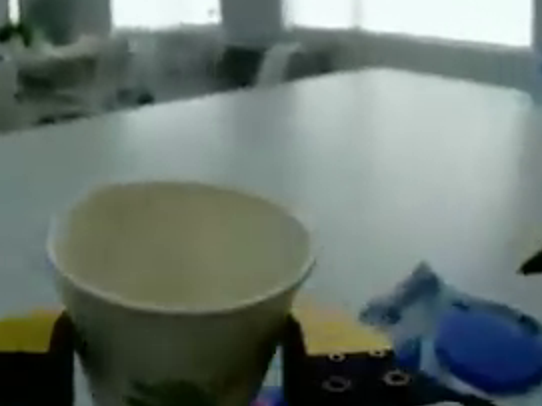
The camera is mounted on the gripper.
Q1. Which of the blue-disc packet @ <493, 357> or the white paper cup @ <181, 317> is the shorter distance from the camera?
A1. The white paper cup.

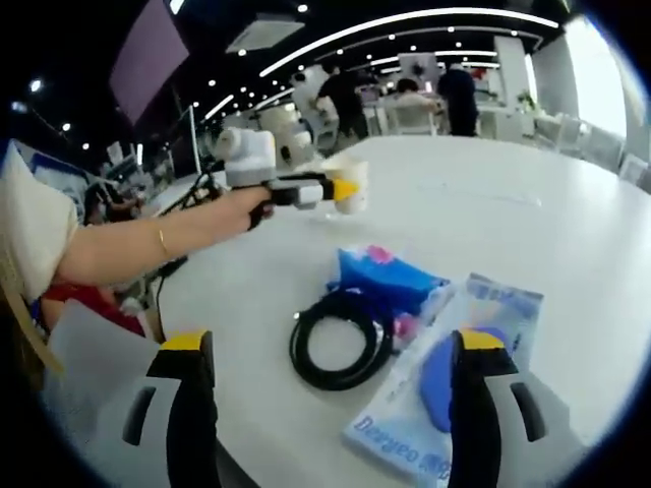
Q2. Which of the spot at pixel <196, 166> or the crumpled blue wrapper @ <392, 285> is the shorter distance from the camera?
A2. The crumpled blue wrapper @ <392, 285>.

